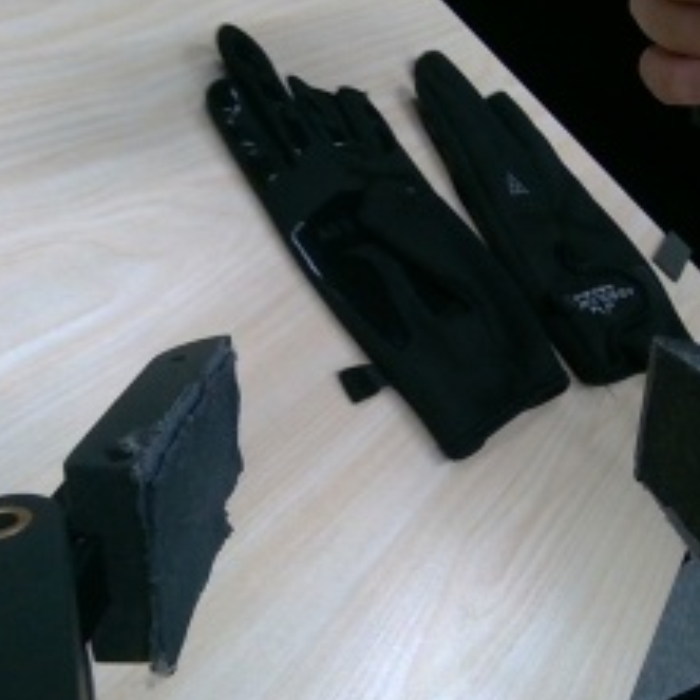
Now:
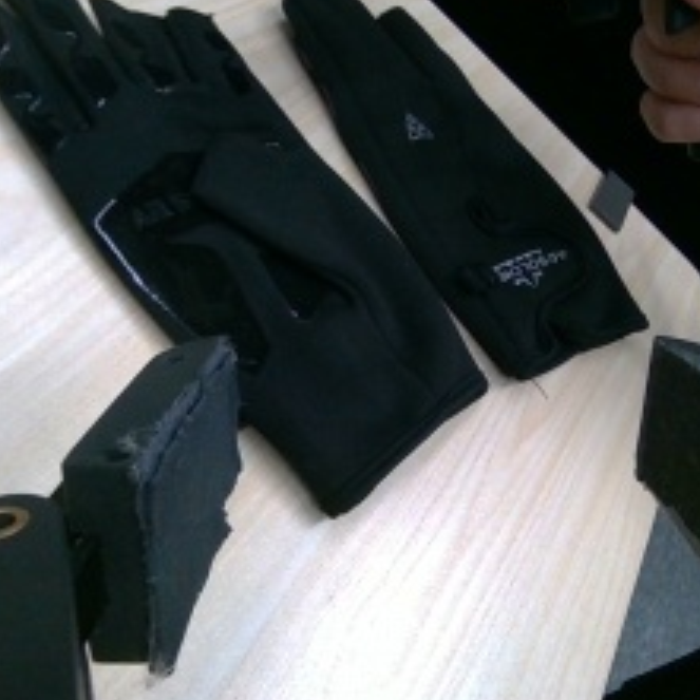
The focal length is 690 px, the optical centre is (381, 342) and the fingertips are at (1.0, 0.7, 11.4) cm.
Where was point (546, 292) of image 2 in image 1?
[616, 320]
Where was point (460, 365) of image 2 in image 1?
[549, 362]
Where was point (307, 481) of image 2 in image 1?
[434, 432]
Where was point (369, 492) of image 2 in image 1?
[481, 445]
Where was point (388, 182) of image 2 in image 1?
[493, 223]
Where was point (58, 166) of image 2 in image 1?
[267, 194]
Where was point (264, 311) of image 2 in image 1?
[406, 308]
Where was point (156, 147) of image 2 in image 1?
[332, 185]
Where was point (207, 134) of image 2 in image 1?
[365, 178]
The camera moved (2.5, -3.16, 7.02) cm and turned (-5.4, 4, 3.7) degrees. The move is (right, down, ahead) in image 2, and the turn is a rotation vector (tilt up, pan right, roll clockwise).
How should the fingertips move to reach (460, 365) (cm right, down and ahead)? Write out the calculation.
Match in image 1: (549, 362)
Lens distortion: small
Without the rotation = (549, 362) rotated by (5.4, -4, -3.7) degrees = (498, 288)
Disparity in y = 288 - 365 = -77 px
Pixels from centre = 288 - 342 = -54 px
Depth = (focal length · move down - pixels from centre · move ahead) / disparity = (690 · (-3.16) - (-54) · 7.02) / (-77) = (-2180.4 - (-379.08)) / (-77) = -1801.32 / (-77) = 23.4 cm
Right of the camera = (x - centre x) · depth / focal length = (460 - 381) · 23.4 / 690 = 2.7 cm
Down from the camera = (y - centre y) · depth / focal length = (365 - 342) · 23.4 / 690 = 0.8 cm
Offset = (right, down, depth) - fingertips = (2.7, 0.8, 23.4) - (1.0, 0.7, 11.4) = (1.7, 0.1, 12.0) cm
Between the fingers? no
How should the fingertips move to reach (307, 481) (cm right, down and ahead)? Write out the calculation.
Match in image 1: (434, 432)
Lens distortion: small
Without the rotation = (434, 432) rotated by (5.4, -4, -3.7) degrees = (389, 364)
Disparity in y = 364 - 481 = -117 px
Pixels from centre = 364 - 342 = 22 px
Depth = (focal length · move down - pixels from centre · move ahead) / disparity = (690 · (-3.16) - 22 · 7.02) / (-117) = (-2180.4 - 154.44) / (-117) = -2334.84 / (-117) = 20.0 cm
Right of the camera = (x - centre x) · depth / focal length = (307 - 381) · 20.0 / 690 = -2.1 cm
Down from the camera = (y - centre y) · depth / focal length = (481 - 342) · 20.0 / 690 = 4.0 cm
Offset = (right, down, depth) - fingertips = (-2.1, 4.0, 20.0) - (1.0, 0.7, 11.4) = (-3.1, 3.3, 8.6) cm
Between the fingers? no
